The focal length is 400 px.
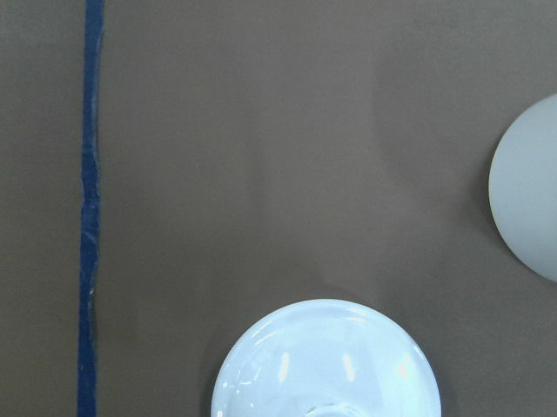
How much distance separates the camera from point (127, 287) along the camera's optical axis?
8.10 inches

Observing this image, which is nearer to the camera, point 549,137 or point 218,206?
point 549,137

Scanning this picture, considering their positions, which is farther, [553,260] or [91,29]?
[91,29]

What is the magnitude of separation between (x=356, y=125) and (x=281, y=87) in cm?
4.3

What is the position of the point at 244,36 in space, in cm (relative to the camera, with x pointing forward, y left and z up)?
(20.7, 1.7, 8.9)

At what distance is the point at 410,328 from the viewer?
205mm

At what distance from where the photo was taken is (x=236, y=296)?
205 millimetres

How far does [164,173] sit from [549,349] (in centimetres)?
21.6

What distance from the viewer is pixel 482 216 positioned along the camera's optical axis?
0.206 metres

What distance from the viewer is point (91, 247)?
20.6 cm

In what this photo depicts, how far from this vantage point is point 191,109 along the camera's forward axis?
0.207 metres

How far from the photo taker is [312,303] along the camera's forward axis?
197 millimetres

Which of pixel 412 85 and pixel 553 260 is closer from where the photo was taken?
pixel 553 260

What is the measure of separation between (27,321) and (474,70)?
26.3 centimetres

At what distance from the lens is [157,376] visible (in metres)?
0.205

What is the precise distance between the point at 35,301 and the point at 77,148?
3.19 inches

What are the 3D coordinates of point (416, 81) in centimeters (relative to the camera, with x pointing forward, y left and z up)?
(20.7, -7.1, 6.6)

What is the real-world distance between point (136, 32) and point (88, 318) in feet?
0.487

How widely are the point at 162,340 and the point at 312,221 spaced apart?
98 mm

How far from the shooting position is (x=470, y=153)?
0.207m

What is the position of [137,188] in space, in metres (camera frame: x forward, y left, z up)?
(0.207, 0.072, 0.011)
